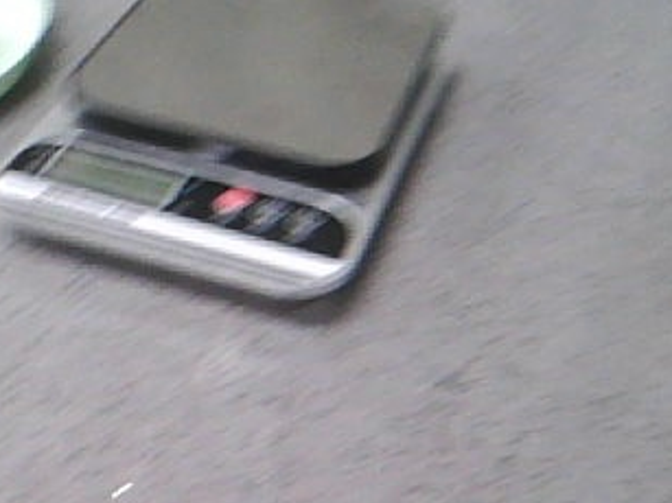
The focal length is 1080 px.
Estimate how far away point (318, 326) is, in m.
0.394
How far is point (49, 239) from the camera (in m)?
0.428
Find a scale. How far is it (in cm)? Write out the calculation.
Location: (230, 138)
Edge pixels: (72, 75), (408, 165)
Size in pixels = √((408 - 72)² + (165 - 75)²) = 348 px
Real size ≈ 14.3 cm
Depth = focal length · real size / size in pixels = 1080 · 14.3 / 348 = 44.4 cm
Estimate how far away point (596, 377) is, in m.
0.379
